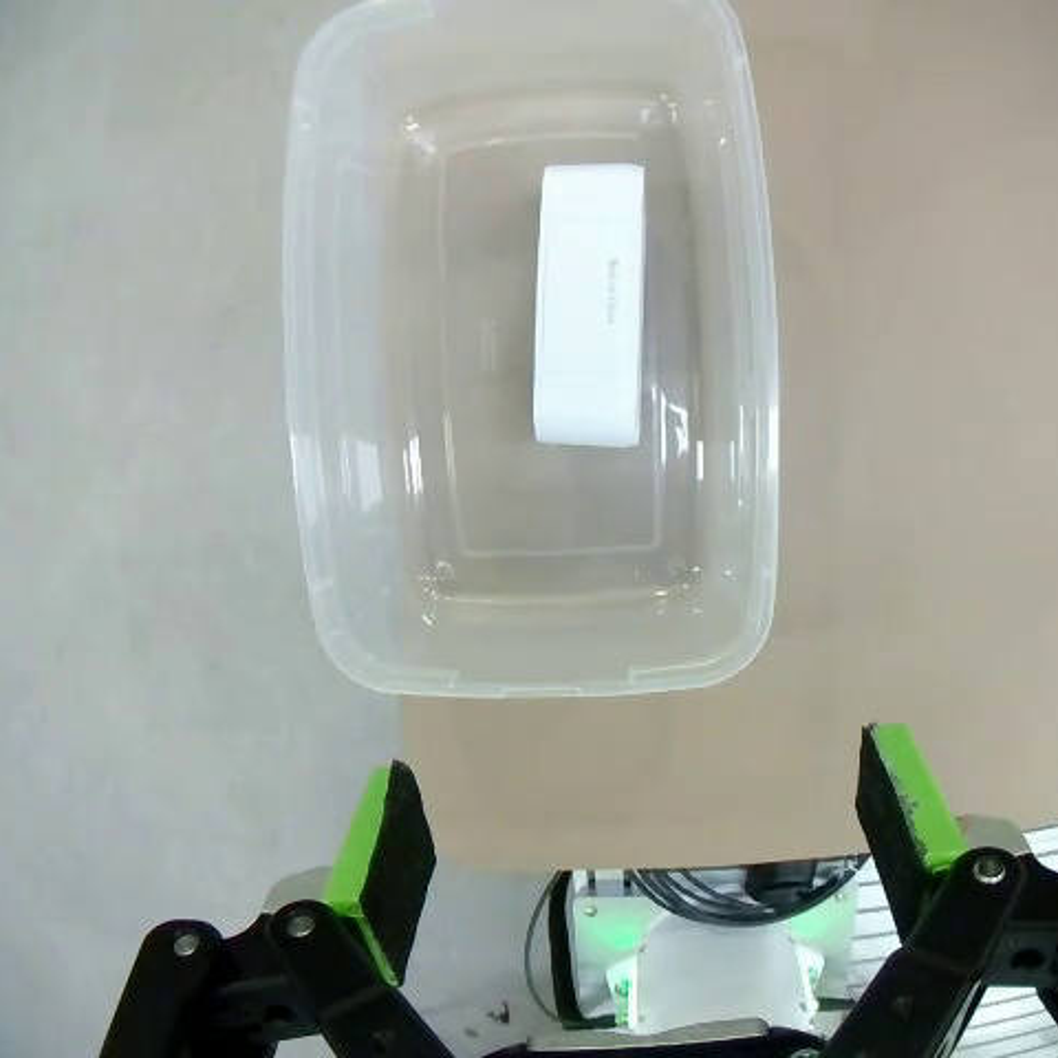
The estimated depth of the bin at pixel [534, 668] from the camera is 365 millimeters.
From where the picture was taken, the clock at pixel [591, 305] is about 351 millimeters away.
The physical width of the clock at pixel [591, 305] comes out to 48 millimeters.
